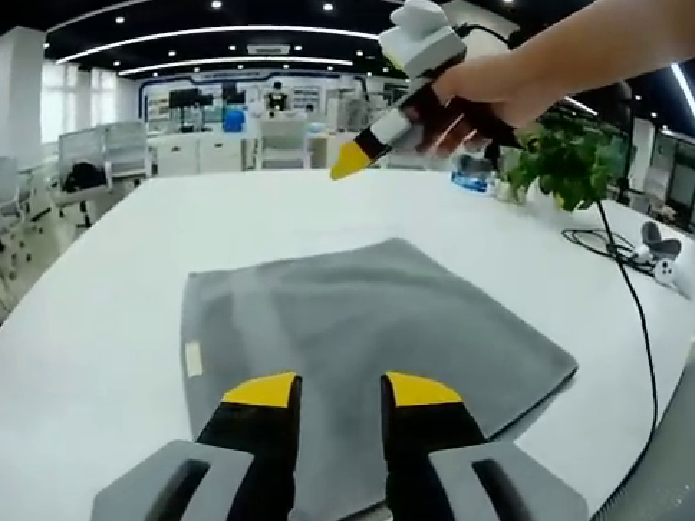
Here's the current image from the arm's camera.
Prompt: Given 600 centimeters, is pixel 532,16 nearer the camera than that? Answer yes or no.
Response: Yes

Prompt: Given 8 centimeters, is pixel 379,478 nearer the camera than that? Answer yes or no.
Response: No

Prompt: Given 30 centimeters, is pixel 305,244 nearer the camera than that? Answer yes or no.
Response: No

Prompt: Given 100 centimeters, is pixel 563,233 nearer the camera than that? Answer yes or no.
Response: Yes

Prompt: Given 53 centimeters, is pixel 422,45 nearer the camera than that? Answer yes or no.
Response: Yes

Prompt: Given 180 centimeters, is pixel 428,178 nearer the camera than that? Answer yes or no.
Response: Yes

